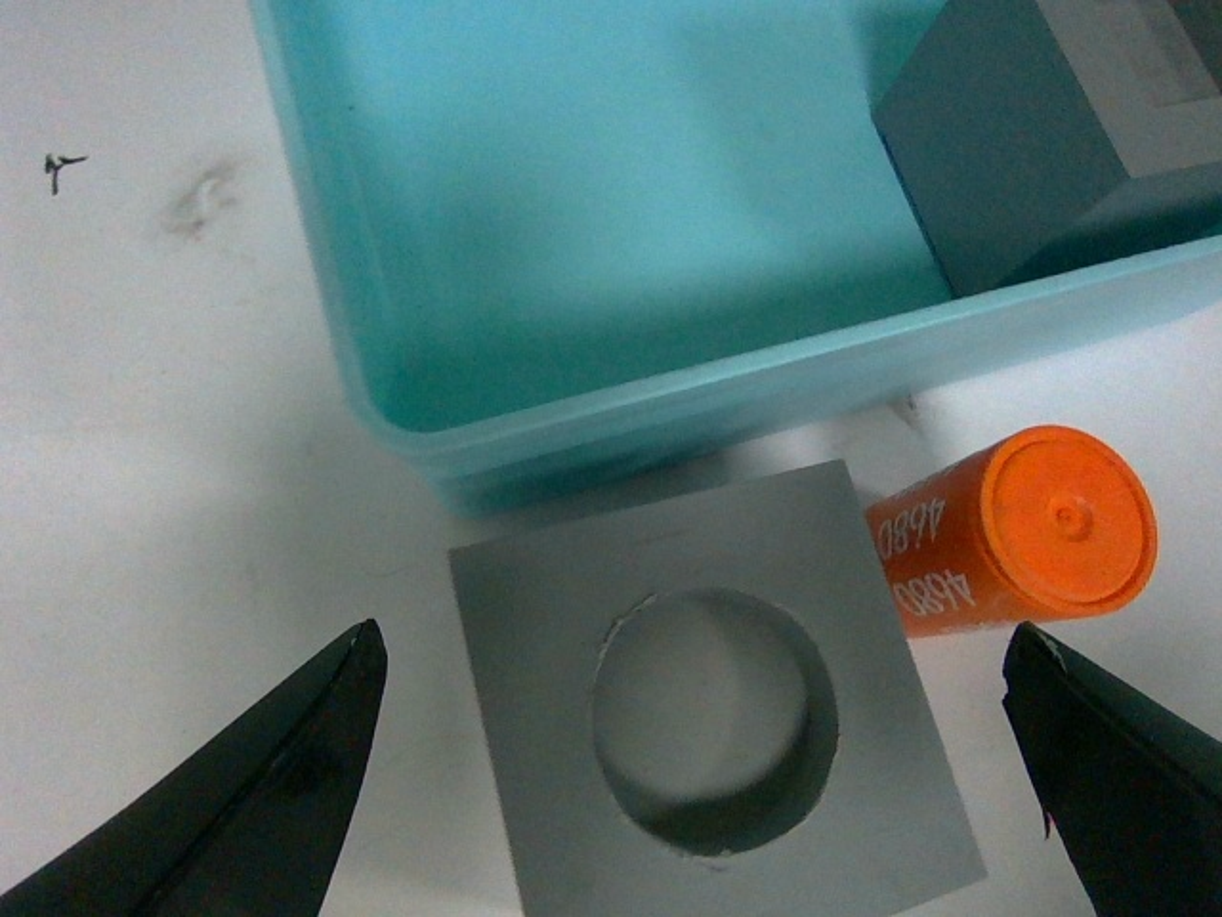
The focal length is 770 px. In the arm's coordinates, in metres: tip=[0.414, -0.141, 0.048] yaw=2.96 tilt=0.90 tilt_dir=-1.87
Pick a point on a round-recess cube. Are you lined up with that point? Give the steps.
Round-recess cube: at (709, 717)
Where the gripper would land, going straight down: (614, 670)
Offset right in the image ≈ 0.020 m
Offset up in the image ≈ -0.008 m
Image right, in the arm's axes = (cos(yaw), sin(yaw)) = (cos(2.96), sin(2.96)) = (-0.984, 0.181)
Image up, in the arm's axes = (-sin(yaw), cos(yaw)) = (-0.181, -0.984)
Move = offset right × image right + offset up × image up = 0.020 × (-0.984, 0.181) + (-0.008) × (-0.181, -0.984) = (-0.018, 0.011) m
Goal = tip + move = (0.414, -0.141) + (-0.018, 0.011) = (0.396, -0.130) m
Length of the move = √((-0.018)² + 0.011²) = 0.021 m
Lined up (within 0.02 m)? 0.021 ≥ 0.02, so no
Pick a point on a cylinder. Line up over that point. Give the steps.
Cylinder: at (1022, 533)
Where the gripper would land, going straight down: (614, 670)
Offset right in the image ≈ 0.092 m
Offset up in the image ≈ 0.032 m
Image right, in the arm's axes = (cos(yaw), sin(yaw)) = (cos(2.96), sin(2.96)) = (-0.984, 0.181)
Image up, in the arm's axes = (-sin(yaw), cos(yaw)) = (-0.181, -0.984)
Move = offset right × image right + offset up × image up = 0.092 × (-0.984, 0.181) + 0.032 × (-0.181, -0.984) = (-0.096, -0.015) m
Goal = tip + move = (0.414, -0.141) + (-0.096, -0.015) = (0.318, -0.156) m
Length of the move = √((-0.096)² + (-0.015)²) = 0.097 m
Lined up before the move (within 0.02 m)? 0.097 ≥ 0.02, so no
